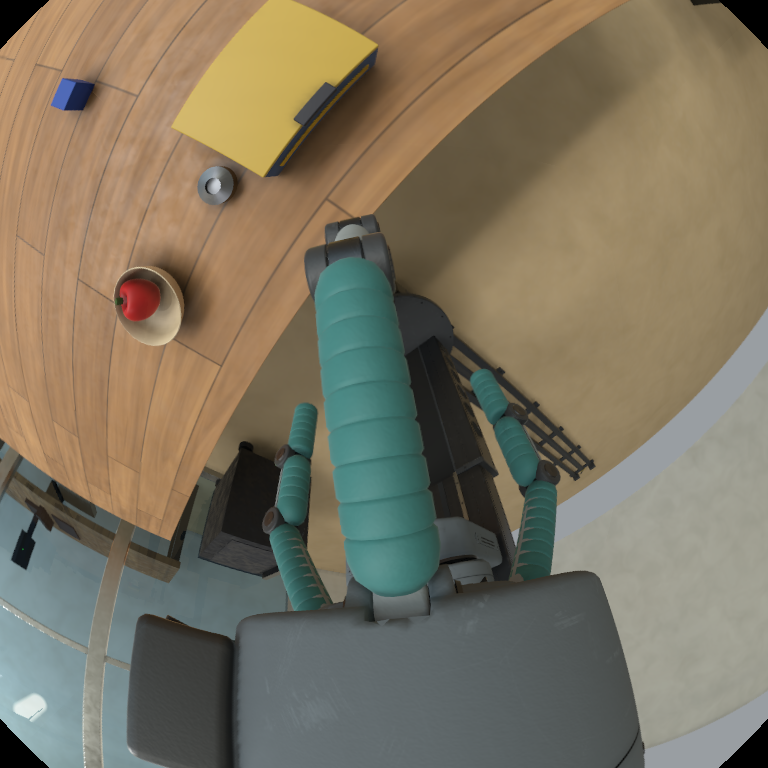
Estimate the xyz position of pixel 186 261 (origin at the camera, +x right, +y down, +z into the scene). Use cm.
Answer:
(-32.9, -20.4, 41.0)

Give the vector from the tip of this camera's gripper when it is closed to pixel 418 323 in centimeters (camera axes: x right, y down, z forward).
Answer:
(13.4, -21.8, 99.9)

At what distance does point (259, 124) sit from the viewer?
0.247 m

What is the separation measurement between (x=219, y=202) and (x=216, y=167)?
55 mm

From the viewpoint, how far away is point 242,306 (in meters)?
0.478

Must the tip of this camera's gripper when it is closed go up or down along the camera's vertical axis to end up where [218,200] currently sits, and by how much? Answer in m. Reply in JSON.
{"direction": "up", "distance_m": 0.247}

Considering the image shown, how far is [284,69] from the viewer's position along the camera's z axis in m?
0.204

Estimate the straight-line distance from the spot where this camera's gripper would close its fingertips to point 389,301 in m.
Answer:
0.119

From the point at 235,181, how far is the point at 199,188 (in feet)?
0.184

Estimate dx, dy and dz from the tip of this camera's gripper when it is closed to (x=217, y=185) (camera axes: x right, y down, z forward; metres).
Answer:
(-0.239, -0.267, 0.155)

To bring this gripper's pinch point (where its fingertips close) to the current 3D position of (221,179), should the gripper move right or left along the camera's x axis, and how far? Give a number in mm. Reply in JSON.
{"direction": "left", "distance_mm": 228}

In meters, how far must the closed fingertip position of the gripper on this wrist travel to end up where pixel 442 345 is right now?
1.084

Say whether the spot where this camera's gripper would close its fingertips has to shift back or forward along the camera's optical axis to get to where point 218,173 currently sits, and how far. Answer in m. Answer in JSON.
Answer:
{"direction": "forward", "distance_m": 0.141}

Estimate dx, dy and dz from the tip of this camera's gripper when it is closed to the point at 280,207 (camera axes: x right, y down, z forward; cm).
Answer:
(-15.2, -24.2, 20.8)

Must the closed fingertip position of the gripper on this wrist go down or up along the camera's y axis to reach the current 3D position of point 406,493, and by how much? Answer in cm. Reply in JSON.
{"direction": "down", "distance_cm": 3.4}

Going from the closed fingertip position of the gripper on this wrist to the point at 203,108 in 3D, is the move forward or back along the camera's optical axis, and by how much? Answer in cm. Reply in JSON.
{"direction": "forward", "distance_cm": 4.1}

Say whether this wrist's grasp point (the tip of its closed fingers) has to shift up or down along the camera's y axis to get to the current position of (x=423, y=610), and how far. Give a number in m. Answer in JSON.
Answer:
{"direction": "down", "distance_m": 0.053}

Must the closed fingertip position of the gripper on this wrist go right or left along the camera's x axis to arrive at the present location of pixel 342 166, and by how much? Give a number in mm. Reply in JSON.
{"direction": "left", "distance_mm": 58}

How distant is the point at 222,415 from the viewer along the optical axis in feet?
2.076

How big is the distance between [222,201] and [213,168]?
0.179 feet
